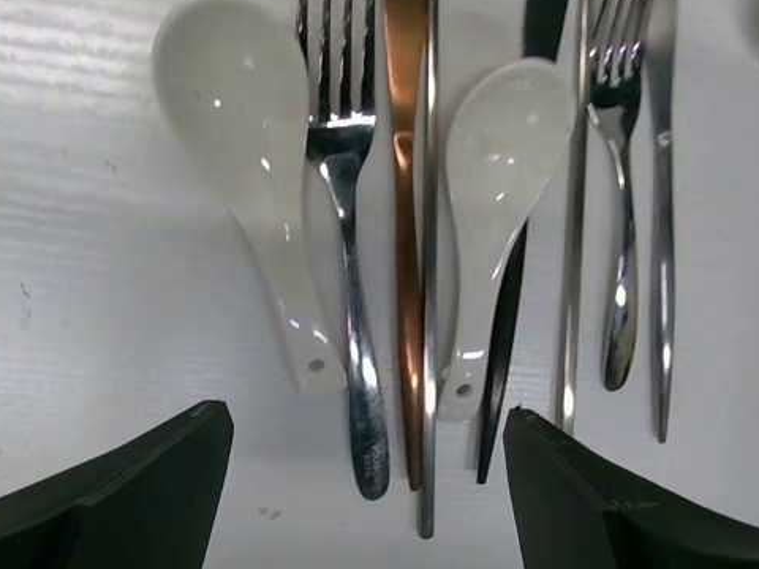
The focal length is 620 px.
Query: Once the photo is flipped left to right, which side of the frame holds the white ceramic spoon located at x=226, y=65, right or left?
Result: Right.
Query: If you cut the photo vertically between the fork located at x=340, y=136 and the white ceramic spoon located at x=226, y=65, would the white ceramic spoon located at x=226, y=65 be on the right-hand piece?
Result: No.
